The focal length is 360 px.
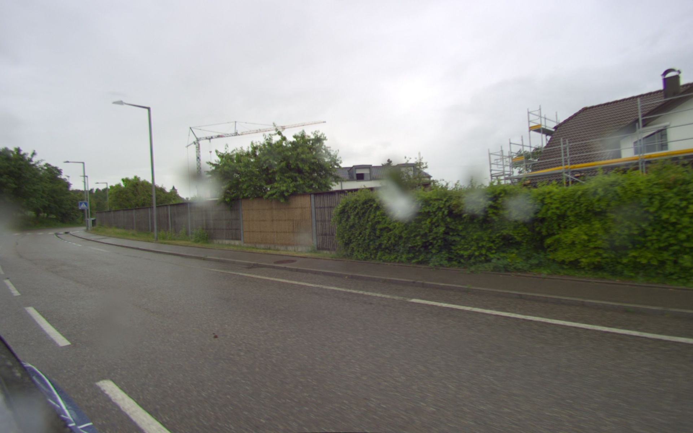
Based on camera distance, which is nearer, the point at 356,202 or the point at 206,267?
the point at 356,202

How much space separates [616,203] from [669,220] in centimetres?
87

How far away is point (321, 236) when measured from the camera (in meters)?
15.4

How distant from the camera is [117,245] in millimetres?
23138

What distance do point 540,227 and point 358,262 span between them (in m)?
5.15

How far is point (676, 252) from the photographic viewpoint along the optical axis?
698 cm

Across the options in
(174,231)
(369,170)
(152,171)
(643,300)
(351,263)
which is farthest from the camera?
(369,170)

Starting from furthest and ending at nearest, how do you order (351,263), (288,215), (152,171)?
(152,171) > (288,215) > (351,263)

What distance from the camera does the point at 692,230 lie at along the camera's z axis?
22.2 ft

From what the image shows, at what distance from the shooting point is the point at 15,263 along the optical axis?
45.3 feet

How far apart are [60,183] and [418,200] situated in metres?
94.1

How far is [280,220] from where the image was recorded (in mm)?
16833

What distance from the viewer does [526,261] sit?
8.67m

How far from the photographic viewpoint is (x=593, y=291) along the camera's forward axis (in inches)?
305

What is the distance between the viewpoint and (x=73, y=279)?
9961 millimetres

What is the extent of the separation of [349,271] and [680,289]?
795 centimetres

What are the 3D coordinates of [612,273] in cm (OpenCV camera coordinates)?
(578, 120, 766)

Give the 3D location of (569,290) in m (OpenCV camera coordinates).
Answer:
(5.06, 1.63, 7.98)

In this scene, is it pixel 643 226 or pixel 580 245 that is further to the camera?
pixel 580 245

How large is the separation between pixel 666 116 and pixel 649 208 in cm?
1077

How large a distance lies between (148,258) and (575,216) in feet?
50.5

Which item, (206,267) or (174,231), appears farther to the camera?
(174,231)

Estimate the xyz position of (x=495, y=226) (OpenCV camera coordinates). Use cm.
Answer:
(396, 28, 924)
